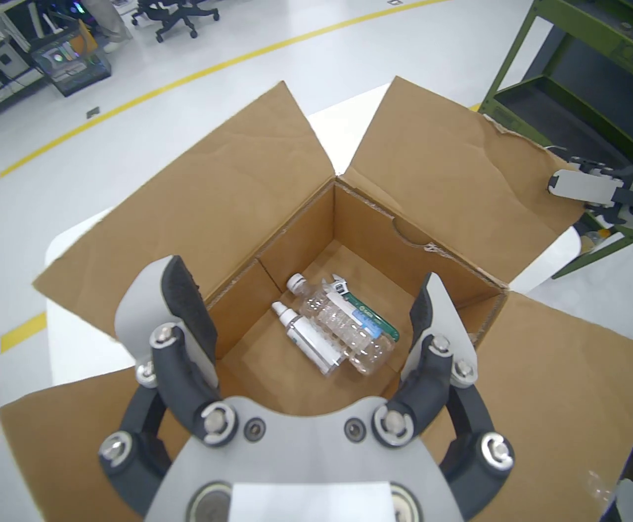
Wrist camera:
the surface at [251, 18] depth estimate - 2.10 m
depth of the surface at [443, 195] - 0.25 m
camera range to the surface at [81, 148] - 1.59 m
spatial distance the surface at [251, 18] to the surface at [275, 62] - 0.86 m
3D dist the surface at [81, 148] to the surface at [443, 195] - 2.36 m
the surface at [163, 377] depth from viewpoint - 0.07 m
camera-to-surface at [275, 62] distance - 1.80 m
